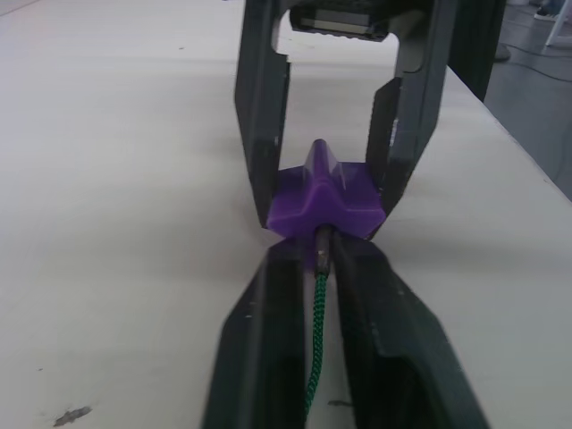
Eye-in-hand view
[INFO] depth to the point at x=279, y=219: 0.099 metres.
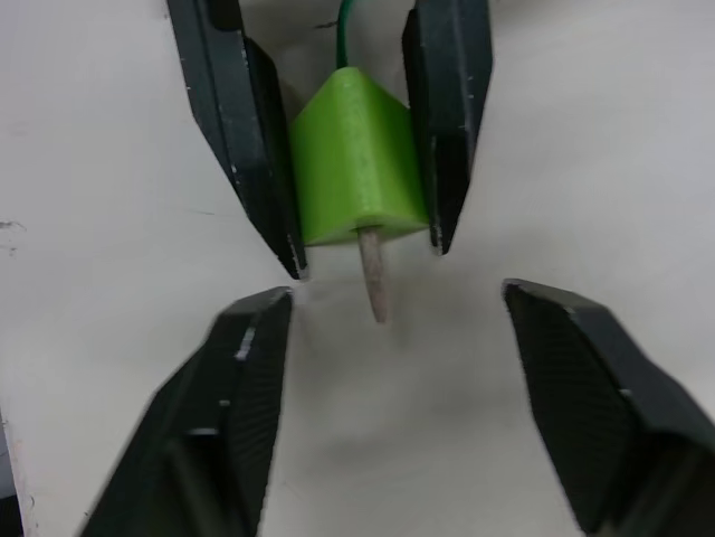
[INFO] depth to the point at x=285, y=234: 0.095 metres.
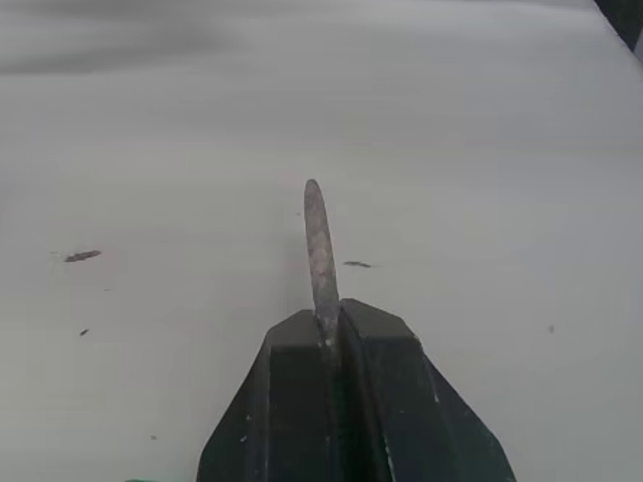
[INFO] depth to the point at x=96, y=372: 0.100 metres.
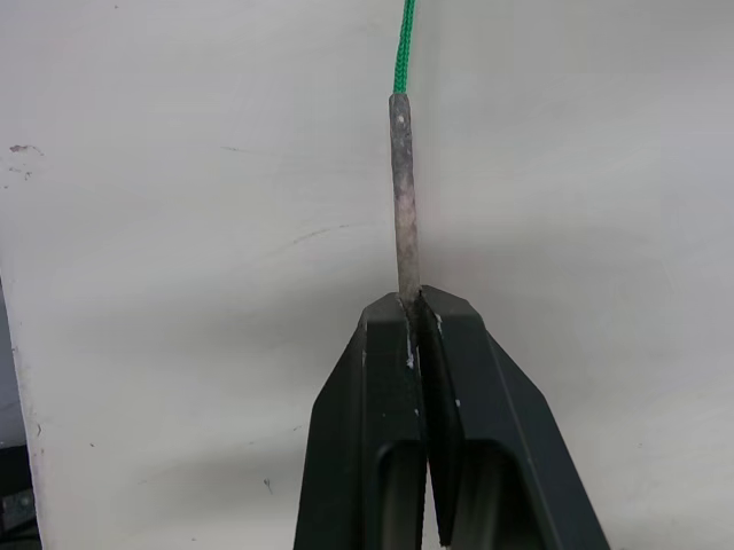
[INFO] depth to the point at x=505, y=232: 0.100 metres.
